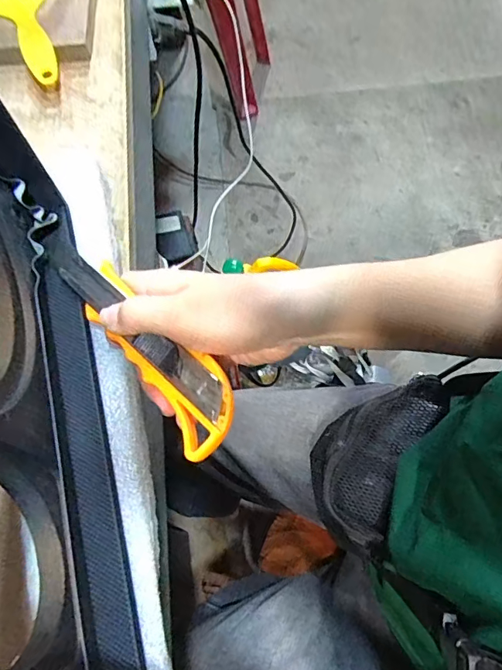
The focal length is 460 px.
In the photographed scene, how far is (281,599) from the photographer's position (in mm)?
471

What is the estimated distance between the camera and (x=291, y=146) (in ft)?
5.143

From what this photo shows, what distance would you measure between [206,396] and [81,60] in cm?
35.5

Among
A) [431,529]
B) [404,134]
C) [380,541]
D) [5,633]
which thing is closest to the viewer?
[5,633]

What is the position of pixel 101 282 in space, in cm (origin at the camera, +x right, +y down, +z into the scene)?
(-8.6, -2.7, 29.1)

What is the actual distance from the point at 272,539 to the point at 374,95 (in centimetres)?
154.2

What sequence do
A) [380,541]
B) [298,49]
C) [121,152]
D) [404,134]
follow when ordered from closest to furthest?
1. [380,541]
2. [121,152]
3. [404,134]
4. [298,49]

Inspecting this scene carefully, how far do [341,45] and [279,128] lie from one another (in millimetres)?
418

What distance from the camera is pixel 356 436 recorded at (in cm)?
42.2

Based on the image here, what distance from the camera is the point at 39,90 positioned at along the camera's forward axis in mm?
448

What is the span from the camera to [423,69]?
1701mm

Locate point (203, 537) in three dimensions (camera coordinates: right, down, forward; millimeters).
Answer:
(-105, 461, 974)

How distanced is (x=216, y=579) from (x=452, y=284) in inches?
33.26

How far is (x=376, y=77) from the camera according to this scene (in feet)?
5.513

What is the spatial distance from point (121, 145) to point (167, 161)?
3.763ft

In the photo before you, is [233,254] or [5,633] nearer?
[5,633]

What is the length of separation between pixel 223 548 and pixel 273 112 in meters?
1.358

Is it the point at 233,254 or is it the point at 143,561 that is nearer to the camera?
the point at 143,561

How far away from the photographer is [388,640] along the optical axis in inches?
15.31

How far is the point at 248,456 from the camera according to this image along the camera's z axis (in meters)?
0.544

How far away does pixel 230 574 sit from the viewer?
930 mm

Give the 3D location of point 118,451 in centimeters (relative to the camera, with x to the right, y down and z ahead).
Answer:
(-7.6, 7.1, 26.6)
